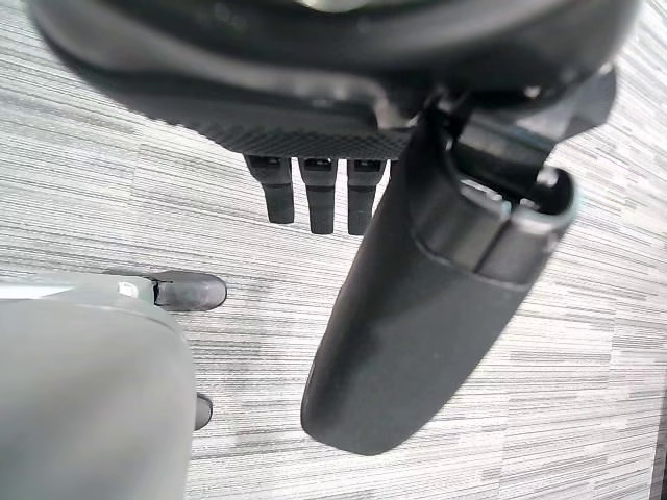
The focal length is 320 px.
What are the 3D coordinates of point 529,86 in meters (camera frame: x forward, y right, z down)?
(0.048, 0.027, -0.026)

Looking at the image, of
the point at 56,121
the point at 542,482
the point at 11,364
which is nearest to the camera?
the point at 11,364

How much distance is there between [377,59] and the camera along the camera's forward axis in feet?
0.147

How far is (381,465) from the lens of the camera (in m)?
0.708

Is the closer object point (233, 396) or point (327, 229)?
point (327, 229)

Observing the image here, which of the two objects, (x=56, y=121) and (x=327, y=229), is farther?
(x=56, y=121)

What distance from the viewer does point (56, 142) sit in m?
0.495

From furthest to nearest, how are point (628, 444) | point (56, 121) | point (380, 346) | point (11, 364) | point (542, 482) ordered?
point (628, 444), point (542, 482), point (56, 121), point (11, 364), point (380, 346)

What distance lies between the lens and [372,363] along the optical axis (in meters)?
0.064

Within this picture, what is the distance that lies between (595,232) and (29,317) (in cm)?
129.2

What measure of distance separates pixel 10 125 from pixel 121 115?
15.2 centimetres

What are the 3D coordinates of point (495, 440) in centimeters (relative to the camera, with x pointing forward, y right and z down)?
(84.8, 39.5, 48.0)

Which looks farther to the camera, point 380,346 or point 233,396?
point 233,396

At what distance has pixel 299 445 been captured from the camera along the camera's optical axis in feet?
2.091

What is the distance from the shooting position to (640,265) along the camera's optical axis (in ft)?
3.699

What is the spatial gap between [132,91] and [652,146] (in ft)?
5.428

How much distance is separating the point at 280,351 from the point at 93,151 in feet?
1.532

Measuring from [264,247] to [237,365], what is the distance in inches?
8.97

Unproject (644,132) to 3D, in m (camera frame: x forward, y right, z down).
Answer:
(1.136, 1.072, -0.463)

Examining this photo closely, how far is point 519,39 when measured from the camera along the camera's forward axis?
41mm

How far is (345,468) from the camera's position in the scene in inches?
26.52

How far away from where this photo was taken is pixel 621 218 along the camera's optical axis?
107.8 centimetres

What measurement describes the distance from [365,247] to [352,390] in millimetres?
32
